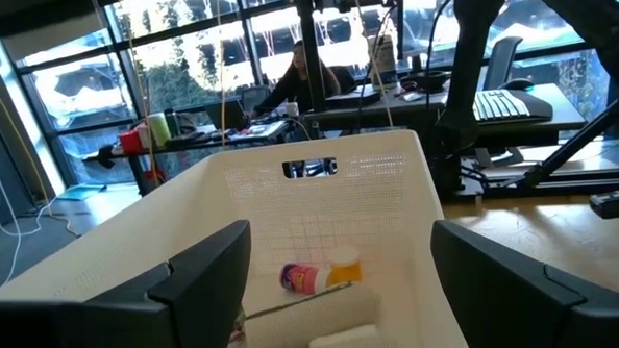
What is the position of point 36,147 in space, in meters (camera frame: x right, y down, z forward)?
(-3.214, -0.314, 3.878)

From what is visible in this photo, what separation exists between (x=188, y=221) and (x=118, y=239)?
0.359 ft

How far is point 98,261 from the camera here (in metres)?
0.30

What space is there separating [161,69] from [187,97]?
1.286 feet

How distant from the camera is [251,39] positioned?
3.28 meters

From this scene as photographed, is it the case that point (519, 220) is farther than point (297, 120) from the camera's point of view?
No

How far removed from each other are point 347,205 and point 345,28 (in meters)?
2.79

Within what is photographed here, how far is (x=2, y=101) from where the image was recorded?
11.528ft

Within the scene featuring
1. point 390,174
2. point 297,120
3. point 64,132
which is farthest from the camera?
point 64,132

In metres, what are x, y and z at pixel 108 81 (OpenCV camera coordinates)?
(-2.231, -1.025, 3.693)

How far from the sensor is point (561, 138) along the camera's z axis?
85.7 cm

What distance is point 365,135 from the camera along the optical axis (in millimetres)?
451

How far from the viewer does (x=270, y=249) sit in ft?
1.75

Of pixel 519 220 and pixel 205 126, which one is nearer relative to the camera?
pixel 519 220

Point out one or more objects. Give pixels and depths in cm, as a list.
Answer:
- basket (311, 197): 49.4 cm

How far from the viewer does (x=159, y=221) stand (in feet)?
1.25

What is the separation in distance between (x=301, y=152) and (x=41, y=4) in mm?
4395

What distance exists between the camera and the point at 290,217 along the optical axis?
510mm
